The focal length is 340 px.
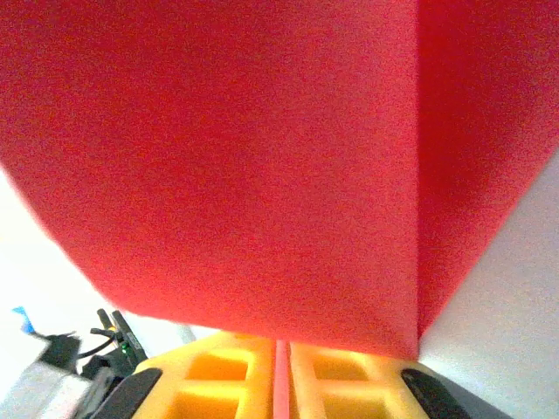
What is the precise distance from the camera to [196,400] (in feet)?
0.194

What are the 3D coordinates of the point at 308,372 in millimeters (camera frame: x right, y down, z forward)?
(6, 30, 63)

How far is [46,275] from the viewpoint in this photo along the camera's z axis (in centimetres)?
63.9

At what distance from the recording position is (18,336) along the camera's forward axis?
13.6 centimetres

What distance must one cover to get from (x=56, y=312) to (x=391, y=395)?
776mm

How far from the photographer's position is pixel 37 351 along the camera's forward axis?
0.424 feet

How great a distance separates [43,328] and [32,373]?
66.9cm

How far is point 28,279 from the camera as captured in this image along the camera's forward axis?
623 mm

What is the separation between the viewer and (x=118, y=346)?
49.4 centimetres

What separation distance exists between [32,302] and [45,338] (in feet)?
2.057

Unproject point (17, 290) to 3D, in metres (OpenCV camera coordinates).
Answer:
(-0.472, 0.146, 0.614)

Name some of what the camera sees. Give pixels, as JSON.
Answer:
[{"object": "red paper", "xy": [228, 157]}]

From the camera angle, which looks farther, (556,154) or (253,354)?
(253,354)

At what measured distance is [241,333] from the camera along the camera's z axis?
78 mm

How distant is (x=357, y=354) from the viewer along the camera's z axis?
71mm
